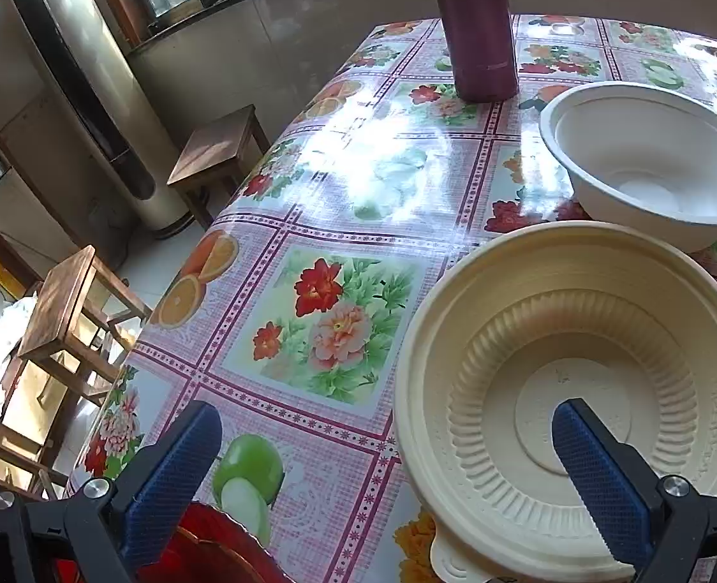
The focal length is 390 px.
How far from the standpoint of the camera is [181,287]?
0.269 metres

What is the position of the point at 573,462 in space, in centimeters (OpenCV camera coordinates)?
(5.8, 4.7, 8.8)

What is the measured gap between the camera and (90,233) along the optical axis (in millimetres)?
1627

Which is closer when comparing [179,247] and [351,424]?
[351,424]

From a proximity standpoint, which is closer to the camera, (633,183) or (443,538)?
(443,538)

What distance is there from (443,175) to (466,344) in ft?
0.486

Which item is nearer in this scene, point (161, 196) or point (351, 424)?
point (351, 424)

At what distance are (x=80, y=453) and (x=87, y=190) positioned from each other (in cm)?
191.6

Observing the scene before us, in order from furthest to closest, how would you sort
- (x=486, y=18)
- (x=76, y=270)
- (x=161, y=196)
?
(x=161, y=196) > (x=76, y=270) > (x=486, y=18)

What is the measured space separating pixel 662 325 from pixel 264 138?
4.620ft

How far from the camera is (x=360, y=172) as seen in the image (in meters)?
0.297

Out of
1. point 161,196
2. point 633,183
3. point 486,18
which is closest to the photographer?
point 633,183

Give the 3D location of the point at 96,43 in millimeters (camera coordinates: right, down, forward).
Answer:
(-1097, -997, 1094)

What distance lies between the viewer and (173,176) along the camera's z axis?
1105 millimetres

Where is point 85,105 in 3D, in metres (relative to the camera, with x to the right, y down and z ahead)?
(-1.161, -0.764, 1.215)

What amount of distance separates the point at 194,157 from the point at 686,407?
1.299 m

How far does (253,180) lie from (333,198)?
89 mm

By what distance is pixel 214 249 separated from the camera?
0.919 ft

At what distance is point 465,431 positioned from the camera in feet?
0.511

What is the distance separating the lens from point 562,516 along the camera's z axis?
0.405ft

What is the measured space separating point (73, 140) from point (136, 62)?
483mm

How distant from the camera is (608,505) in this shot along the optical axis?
0.220 ft

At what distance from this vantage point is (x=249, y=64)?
134.6 cm
